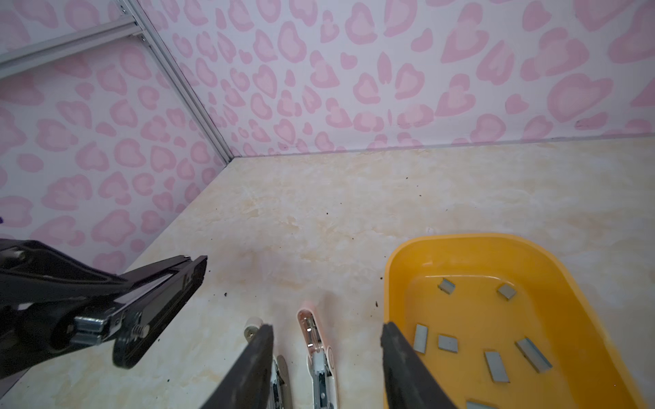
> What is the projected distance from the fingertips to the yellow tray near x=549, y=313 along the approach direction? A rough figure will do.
About 4 inches
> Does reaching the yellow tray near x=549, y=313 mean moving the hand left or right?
Right
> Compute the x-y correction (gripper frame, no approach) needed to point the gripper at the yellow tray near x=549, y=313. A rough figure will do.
9 inches right, 4 inches down
